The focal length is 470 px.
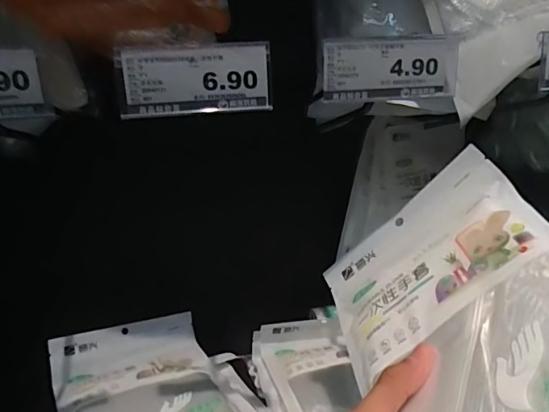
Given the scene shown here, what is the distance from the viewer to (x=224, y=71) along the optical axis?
0.31 meters

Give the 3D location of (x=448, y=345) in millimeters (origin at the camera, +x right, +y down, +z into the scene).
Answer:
(104, 83, 283)

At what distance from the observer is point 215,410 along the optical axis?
16.99 inches

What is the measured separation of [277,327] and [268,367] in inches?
1.98

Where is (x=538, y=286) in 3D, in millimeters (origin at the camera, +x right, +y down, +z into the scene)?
(146, 44, 262)

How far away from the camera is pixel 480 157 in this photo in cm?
36.2

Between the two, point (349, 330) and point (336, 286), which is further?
point (336, 286)

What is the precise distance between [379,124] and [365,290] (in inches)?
11.75

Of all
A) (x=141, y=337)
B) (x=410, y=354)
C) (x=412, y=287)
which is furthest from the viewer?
(x=141, y=337)

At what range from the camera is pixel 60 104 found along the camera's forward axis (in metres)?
0.49

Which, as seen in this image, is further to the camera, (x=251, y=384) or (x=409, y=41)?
(x=251, y=384)

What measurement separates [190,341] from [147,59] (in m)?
0.39

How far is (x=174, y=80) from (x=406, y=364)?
229mm

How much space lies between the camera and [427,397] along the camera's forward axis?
10.83 inches

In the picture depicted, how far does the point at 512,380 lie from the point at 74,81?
48.3 centimetres

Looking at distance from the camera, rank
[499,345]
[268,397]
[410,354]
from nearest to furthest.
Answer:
[499,345] → [410,354] → [268,397]

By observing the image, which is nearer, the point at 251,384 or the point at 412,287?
the point at 412,287

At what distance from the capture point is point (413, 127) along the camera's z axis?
24.39 inches

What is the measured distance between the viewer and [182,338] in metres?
0.58

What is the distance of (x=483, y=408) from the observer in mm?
240

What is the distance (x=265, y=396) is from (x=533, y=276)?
33.5 cm

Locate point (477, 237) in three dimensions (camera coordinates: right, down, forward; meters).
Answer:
(0.135, 0.021, 0.315)

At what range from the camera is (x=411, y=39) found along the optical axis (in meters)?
0.34
